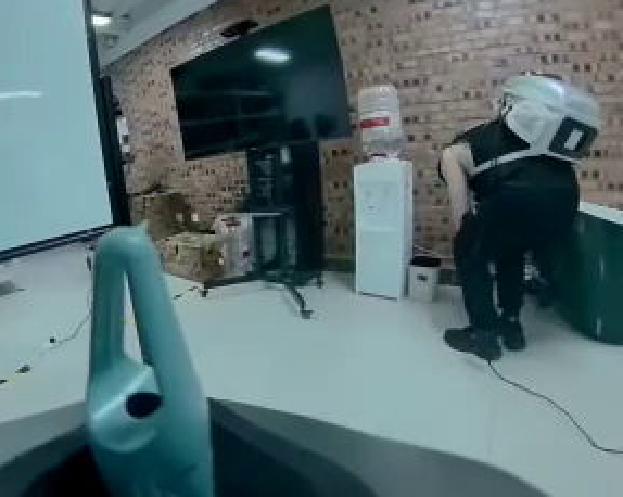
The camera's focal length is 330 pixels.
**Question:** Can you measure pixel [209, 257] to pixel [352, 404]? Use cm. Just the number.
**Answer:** 159.3

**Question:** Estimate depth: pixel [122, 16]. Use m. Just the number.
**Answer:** 2.696

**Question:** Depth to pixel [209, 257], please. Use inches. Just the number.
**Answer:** 95.1

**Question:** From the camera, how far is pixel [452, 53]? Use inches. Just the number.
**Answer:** 75.5

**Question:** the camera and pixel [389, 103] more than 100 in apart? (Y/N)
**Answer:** N

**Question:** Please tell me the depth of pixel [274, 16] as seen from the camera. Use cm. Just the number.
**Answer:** 223.2

